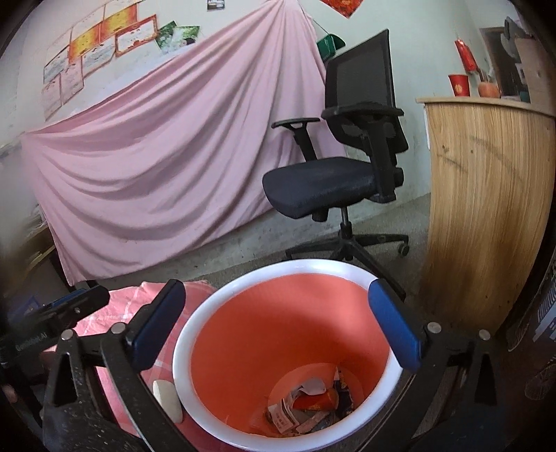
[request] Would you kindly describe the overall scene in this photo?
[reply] The photo shows an indoor room with a large round container in the foreground, orange inside with a pale rim, holding a few small items at the bottom. Behind it are a black office chair, a pink cloth hanging against a pale wall and a light wood-coloured piece of furniture. Dark gripper parts are visible along the lower edges.
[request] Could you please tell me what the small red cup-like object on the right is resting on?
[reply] It is resting on top of the curved, light wood-coloured piece of furniture.
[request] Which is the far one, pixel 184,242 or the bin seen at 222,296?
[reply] Pixel 184,242, it's more distant.
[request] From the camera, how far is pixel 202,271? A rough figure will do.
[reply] About 1196 mm.
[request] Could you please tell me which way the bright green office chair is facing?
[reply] The office chair is actually black rather than bright green, and its seat points towards the left of the photo.
